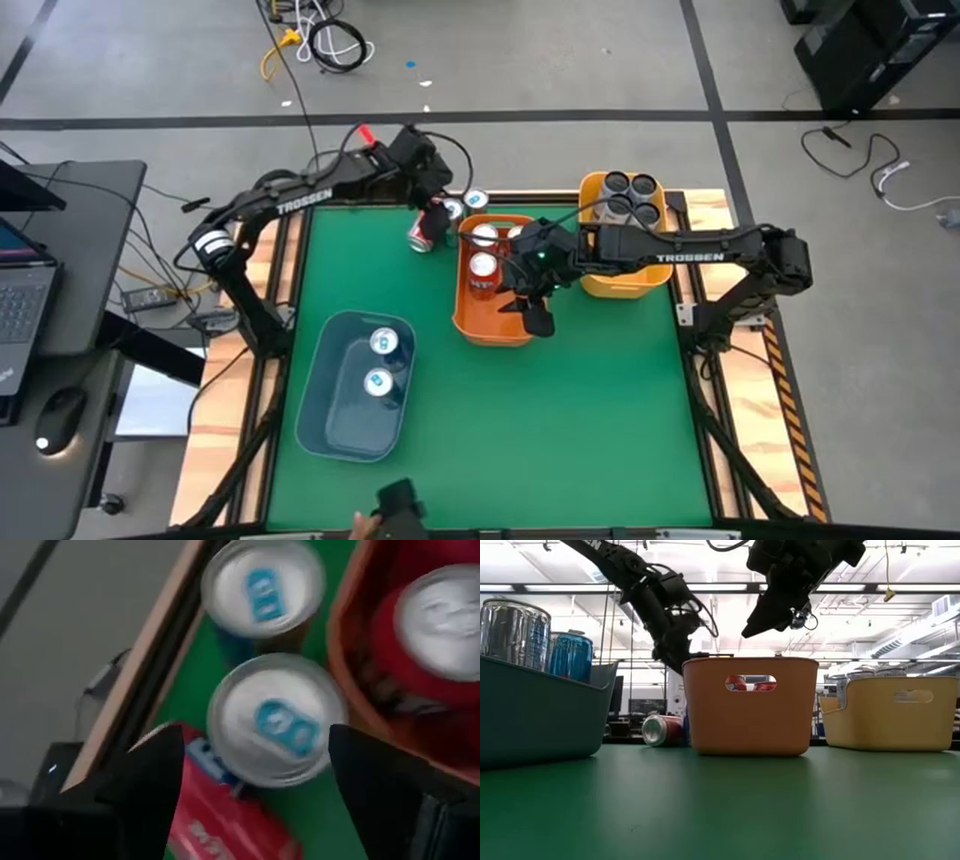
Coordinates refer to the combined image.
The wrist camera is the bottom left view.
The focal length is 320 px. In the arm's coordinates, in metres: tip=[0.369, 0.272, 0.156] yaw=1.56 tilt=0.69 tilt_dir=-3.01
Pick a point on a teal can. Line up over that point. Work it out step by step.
Teal can: pixel (276, 719)
Where the gripper would land: (254, 745)
Error right in the image ≈ 0.008 m
Error up in the image ≈ 0.009 m
Image right, in the arm's axes = (cos(yaw), sin(yaw)) = (cos(1.56), sin(1.56)) = (0.011, 1.000)
Image up, in the arm's axes = (-sin(yaw), cos(yaw)) = (-1.000, 0.011)
Move = error right × image right + error up × image up = 0.008 × (0.011, 1.000) + 0.009 × (-1.000, 0.011) = (-0.009, 0.008) m
Target = tip + move = (0.369, 0.272) + (-0.009, 0.008) = (0.360, 0.280) m
Length of the move = √((-0.009)² + 0.008²) = 0.012 m
Already lined up (within 0.02 m)? 0.012 < 0.02, so yes
